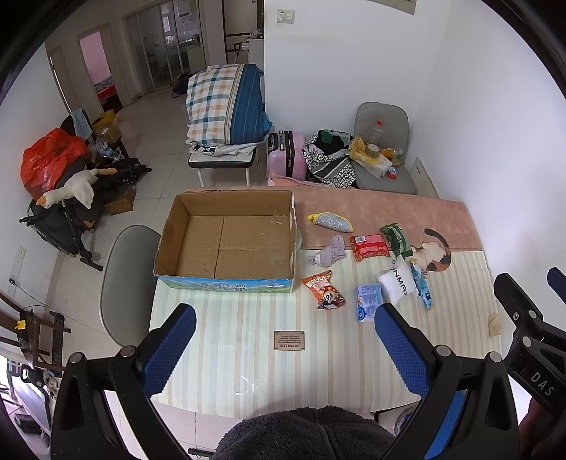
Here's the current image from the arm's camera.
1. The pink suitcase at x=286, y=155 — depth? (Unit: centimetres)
117.0 cm
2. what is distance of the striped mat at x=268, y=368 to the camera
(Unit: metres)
0.452 m
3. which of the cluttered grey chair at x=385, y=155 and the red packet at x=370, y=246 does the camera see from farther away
The cluttered grey chair
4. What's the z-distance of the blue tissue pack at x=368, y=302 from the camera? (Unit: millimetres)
502 mm
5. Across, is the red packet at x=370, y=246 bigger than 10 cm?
No
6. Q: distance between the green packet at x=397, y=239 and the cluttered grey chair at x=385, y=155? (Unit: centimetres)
86.1 cm
